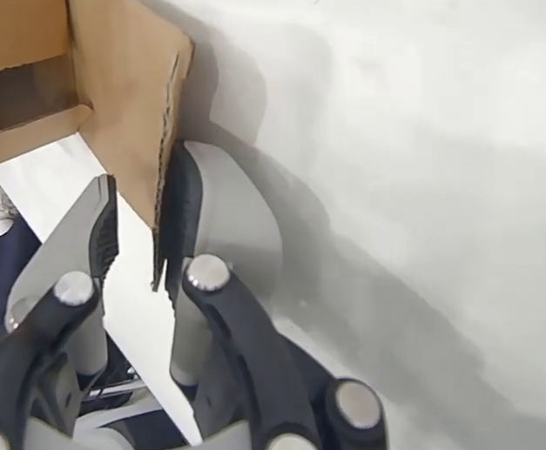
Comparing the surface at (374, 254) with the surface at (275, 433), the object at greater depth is the surface at (374, 254).
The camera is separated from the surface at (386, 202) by 7.8 centimetres.
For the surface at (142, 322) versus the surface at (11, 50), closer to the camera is the surface at (11, 50).
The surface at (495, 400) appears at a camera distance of 8.2 centimetres.
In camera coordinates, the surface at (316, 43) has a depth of 7.1 centimetres.
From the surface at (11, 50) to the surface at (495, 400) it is 15.4 centimetres.
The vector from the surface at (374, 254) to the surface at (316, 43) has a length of 4.0 centimetres.
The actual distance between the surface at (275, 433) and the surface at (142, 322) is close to 18.1 centimetres.
